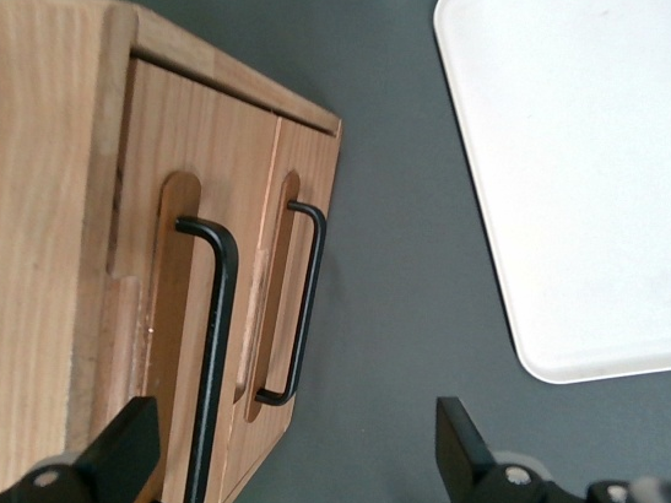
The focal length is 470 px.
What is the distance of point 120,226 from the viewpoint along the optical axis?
0.624 feet

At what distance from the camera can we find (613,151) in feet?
1.38

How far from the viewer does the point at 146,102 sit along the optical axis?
0.615 feet

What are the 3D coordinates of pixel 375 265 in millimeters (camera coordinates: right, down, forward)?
(42, 15, 494)

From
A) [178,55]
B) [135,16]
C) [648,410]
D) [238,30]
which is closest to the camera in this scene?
[135,16]

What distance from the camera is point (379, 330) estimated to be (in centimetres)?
50.3

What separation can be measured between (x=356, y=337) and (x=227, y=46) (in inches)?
13.67

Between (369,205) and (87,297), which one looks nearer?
(87,297)

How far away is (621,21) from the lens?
0.41 m

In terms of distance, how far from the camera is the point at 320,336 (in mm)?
524

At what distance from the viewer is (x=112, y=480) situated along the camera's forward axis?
0.372ft

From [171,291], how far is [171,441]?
0.286ft

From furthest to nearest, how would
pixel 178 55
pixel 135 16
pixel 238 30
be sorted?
1. pixel 238 30
2. pixel 178 55
3. pixel 135 16

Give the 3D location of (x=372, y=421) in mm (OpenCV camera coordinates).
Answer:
(40, 186, 519)

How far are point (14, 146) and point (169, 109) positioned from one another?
62 mm

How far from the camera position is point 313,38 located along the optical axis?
48.1 centimetres

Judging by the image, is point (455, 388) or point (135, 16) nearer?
point (135, 16)

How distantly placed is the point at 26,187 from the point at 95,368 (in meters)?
0.08

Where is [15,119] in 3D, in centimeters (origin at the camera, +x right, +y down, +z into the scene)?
(-12.2, -5.0, 17.4)

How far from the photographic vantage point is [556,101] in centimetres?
42.6

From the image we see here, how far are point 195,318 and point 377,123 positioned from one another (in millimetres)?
299

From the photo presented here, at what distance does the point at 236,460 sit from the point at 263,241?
0.19 m

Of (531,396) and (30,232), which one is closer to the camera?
(30,232)
